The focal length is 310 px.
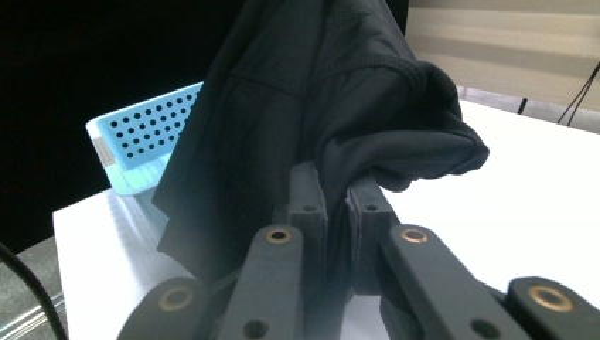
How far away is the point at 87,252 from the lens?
31.6 cm

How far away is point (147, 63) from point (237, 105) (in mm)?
984

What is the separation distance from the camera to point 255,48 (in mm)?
161

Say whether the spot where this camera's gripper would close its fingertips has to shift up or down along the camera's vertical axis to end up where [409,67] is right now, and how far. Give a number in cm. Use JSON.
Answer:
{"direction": "up", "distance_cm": 4.0}

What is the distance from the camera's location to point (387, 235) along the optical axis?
0.072 meters

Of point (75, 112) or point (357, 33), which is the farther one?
point (75, 112)

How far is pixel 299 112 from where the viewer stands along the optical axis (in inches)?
5.43

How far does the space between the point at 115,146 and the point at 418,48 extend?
5.107ft

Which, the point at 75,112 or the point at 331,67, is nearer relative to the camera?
the point at 331,67

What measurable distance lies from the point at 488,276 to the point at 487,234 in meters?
0.046

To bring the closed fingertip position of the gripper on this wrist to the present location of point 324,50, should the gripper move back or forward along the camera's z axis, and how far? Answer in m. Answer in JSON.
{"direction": "forward", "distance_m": 0.030}

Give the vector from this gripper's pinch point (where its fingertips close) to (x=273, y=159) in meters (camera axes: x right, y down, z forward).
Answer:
(-0.020, -0.011, 0.024)

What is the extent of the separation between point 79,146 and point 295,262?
1.194 metres

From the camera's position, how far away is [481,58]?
4.484ft

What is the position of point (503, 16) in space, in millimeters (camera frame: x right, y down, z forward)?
(814, -612, 1219)

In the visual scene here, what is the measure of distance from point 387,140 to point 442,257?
1.83 inches

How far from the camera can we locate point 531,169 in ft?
1.104

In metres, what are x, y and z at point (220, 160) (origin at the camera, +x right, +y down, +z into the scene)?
(-0.041, -0.005, 0.160)

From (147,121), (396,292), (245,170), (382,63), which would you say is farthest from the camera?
(147,121)

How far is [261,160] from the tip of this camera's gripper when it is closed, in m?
0.040

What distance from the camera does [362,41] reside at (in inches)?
4.87

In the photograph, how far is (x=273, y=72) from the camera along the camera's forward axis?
150 millimetres

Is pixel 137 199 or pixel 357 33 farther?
pixel 137 199

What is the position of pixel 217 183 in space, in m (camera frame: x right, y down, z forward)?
(-0.043, 0.007, 0.160)

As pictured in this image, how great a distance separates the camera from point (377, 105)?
0.104 m

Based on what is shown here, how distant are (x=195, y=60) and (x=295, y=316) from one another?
3.682 ft

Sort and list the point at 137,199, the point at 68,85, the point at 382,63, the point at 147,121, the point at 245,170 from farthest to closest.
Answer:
1. the point at 68,85
2. the point at 147,121
3. the point at 137,199
4. the point at 245,170
5. the point at 382,63
